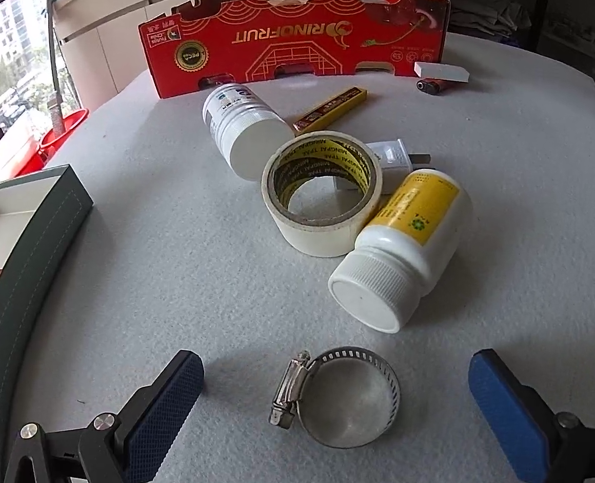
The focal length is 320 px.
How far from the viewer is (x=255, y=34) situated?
241 millimetres

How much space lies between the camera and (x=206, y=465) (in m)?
0.089

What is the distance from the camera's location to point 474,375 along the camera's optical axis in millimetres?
92

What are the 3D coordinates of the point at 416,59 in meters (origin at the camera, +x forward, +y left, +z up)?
(0.253, -0.108, 0.180)

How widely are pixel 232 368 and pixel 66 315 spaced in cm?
10.4

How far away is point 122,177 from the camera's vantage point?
20.3 centimetres

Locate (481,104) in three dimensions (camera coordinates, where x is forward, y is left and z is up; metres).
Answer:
(0.229, -0.160, 0.127)

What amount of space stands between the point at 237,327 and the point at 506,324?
11.4 cm

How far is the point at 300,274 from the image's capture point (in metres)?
0.136

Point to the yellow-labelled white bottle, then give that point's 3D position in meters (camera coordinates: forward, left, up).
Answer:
(402, 247), at (0.099, -0.034, -0.002)

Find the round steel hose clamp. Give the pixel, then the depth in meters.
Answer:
[339,396], 0.099 meters

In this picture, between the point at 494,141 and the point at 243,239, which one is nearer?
the point at 243,239

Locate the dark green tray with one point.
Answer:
(30, 263)

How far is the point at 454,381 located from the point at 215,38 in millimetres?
311

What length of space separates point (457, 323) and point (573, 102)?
380 millimetres

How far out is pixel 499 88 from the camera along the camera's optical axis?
0.256 m

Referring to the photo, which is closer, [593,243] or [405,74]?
[593,243]

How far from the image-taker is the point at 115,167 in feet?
0.701

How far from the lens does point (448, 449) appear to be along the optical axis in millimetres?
83

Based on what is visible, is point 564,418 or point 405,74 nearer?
point 564,418
